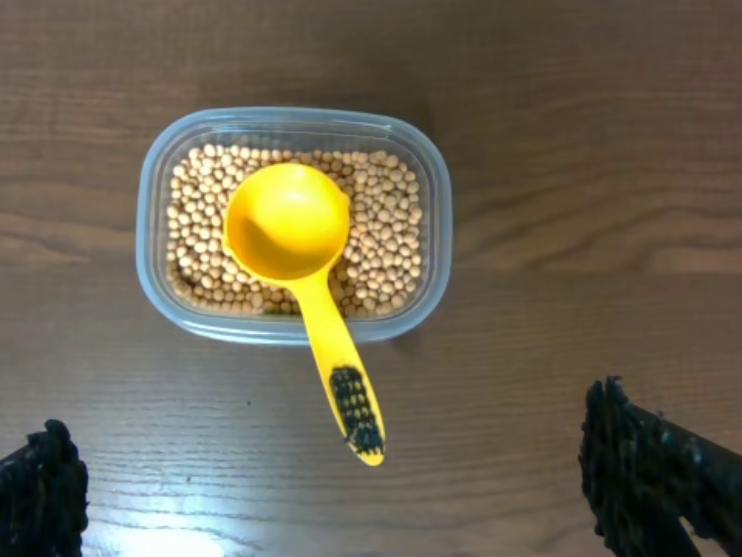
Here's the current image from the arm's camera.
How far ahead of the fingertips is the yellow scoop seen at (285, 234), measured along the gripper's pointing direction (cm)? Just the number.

18.2

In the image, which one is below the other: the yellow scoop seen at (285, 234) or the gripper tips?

the gripper tips

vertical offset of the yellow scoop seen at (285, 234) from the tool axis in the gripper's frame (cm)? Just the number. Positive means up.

-2.1

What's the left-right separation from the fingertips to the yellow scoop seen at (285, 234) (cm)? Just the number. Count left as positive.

+1.6

